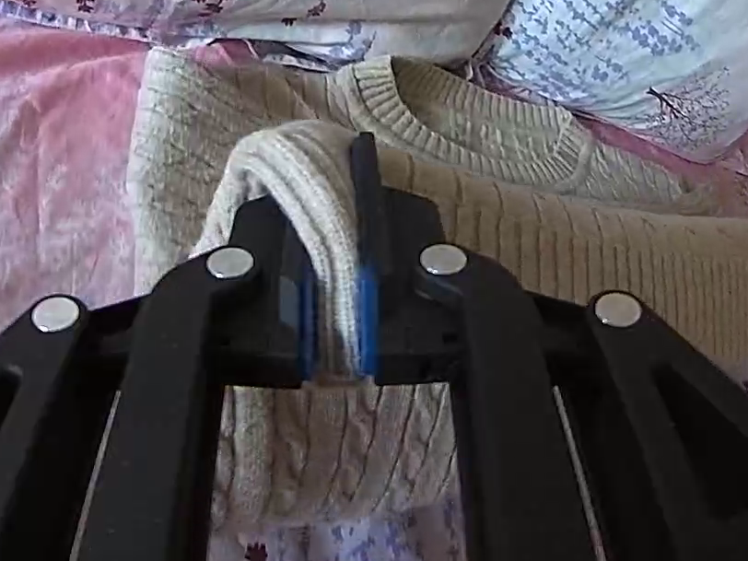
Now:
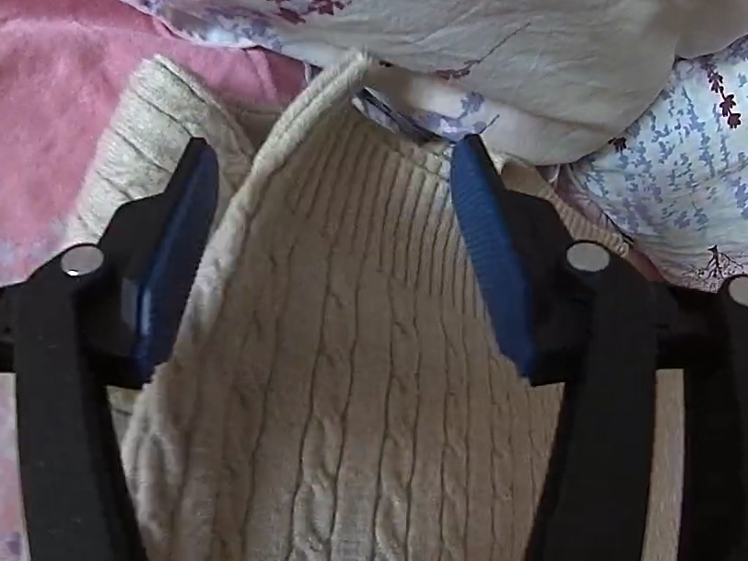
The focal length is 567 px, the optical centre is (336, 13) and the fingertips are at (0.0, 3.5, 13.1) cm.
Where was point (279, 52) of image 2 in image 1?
[227, 38]
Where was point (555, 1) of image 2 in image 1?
out of view
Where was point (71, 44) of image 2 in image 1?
[110, 65]
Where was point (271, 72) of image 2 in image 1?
[226, 52]
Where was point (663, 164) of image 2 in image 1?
[547, 34]
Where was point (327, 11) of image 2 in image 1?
out of view
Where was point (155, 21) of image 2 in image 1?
[152, 45]
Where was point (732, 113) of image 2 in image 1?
out of view
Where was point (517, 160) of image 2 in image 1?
[416, 61]
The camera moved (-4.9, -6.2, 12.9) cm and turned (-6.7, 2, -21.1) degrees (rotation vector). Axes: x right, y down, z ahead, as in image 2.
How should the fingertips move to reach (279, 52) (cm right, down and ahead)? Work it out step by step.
Match in image 1: (227, 38)
Lens distortion: small
With the camera's turn undone = (227, 38) rotated by (6.7, -2, 21.1) degrees = (217, -72)
Disparity in y = -72 - 52 = -124 px
Pixels from centre = -72 - 13 = -85 px
Depth = (focal length * move down - pixels from centre * move ahead) / disparity = (567 * (-6.2) - (-85) * 12.9) / (-124) = (-3515.4 - (-1096.5)) / (-124) = -2418.9 / (-124) = 19.5 cm
Right of the camera = (x - centre x) * depth / focal length = (279 - 336) * 19.5 / 567 = -2.0 cm
Down from the camera = (y - centre y) * depth / focal length = (52 - 13) * 19.5 / 567 = 1.3 cm
Offset = (right, down, depth) - fingertips = (-2.0, 1.3, 19.5) - (0.0, 3.5, 13.1) = (-2.0, -2.2, 6.4) cm
Would closing now pinch that exact spot? no
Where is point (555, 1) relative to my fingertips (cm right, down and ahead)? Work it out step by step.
Match in image 1: out of view, so can't triangulate
Depth ~ 14.9 cm
Right of the camera ~ 6.1 cm
Down from the camera ~ -0.3 cm
Offset = (right, down, depth) - fingertips = (6.1, -0.3, 14.9) - (0.0, 3.5, 13.1) = (6.1, -3.8, 1.8) cm
Would closing now pinch that exact spot? no
